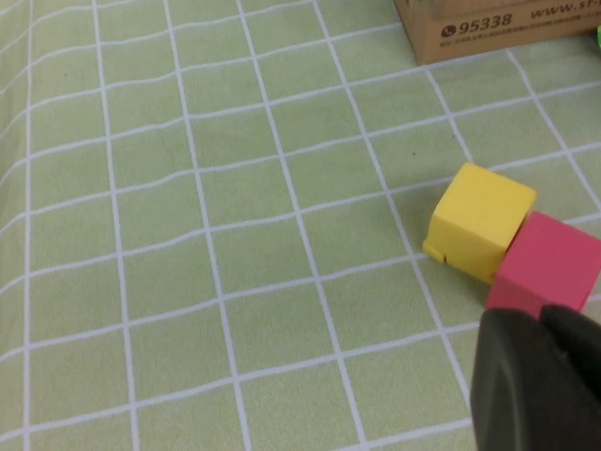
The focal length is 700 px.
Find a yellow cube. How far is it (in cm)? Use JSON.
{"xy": [484, 207], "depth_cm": 32.0}
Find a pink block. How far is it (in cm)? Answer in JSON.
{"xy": [553, 262], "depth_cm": 30.1}
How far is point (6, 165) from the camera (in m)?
0.428
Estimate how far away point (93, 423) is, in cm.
31.9
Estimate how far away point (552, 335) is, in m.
0.099
